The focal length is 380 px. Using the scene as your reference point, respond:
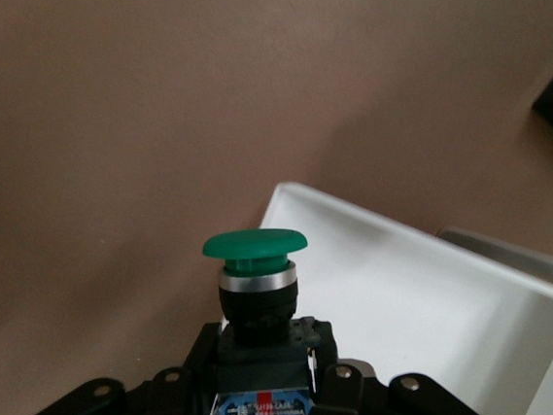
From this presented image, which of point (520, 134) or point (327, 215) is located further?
point (520, 134)

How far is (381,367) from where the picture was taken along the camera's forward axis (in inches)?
11.09

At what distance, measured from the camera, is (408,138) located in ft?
1.066

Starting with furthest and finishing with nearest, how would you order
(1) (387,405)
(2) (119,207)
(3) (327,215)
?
(2) (119,207)
(3) (327,215)
(1) (387,405)

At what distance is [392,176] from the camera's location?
0.329 meters

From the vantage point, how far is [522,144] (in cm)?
33.6

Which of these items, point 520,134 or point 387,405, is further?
point 520,134

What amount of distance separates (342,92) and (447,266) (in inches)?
6.36

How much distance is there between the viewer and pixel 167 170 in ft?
1.009

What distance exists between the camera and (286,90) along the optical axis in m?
0.307

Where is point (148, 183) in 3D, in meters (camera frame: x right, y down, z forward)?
(-0.103, -0.020, 0.307)

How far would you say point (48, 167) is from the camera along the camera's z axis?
0.297 meters

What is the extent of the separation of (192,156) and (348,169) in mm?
131

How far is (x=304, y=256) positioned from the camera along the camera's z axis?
0.924 feet

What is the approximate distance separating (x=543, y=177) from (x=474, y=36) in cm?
14.7

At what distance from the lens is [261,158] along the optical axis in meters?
0.314

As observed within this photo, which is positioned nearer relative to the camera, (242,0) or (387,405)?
(387,405)

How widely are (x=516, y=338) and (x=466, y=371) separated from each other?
0.143 ft

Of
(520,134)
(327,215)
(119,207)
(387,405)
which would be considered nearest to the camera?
(387,405)

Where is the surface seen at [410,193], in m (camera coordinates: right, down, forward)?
(0.121, -0.012, 0.334)

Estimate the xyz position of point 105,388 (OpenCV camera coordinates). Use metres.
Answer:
(-0.049, 0.052, 0.110)

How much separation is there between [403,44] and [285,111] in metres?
0.116

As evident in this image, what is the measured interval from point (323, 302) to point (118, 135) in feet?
0.674
